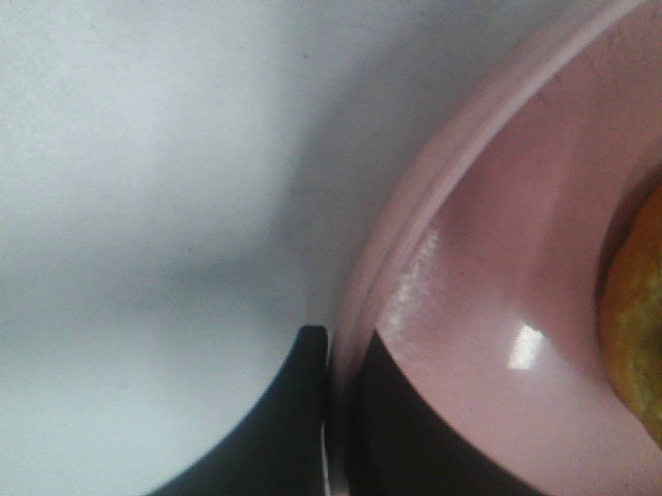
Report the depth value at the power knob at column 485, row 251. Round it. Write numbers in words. not in frame
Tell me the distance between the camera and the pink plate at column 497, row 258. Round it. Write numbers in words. twelve centimetres
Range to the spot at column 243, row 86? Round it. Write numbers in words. eleven centimetres
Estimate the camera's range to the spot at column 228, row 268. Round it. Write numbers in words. twelve centimetres
